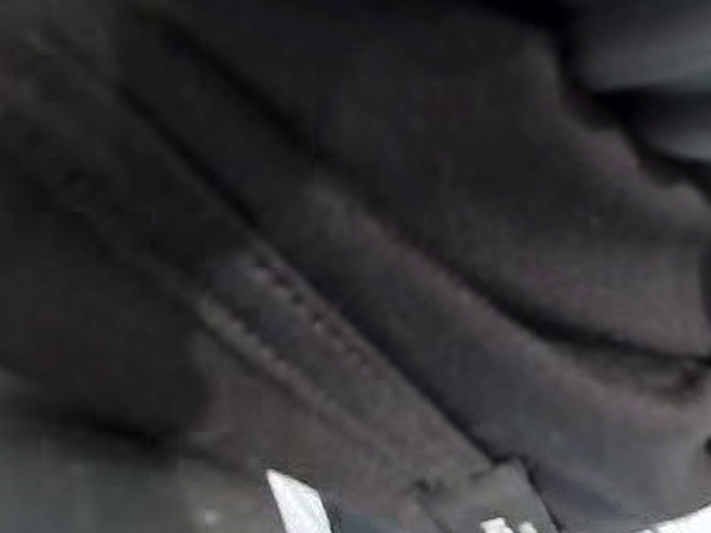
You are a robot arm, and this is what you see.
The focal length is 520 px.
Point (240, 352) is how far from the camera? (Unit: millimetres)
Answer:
About 82 millimetres.
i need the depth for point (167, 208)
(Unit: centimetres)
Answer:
About 7.9 centimetres.
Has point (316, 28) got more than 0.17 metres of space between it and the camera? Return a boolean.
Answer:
False
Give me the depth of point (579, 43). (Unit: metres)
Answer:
About 0.066 metres.
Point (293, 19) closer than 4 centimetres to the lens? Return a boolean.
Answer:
False
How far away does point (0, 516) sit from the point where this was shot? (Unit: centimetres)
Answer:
About 9.3 centimetres.
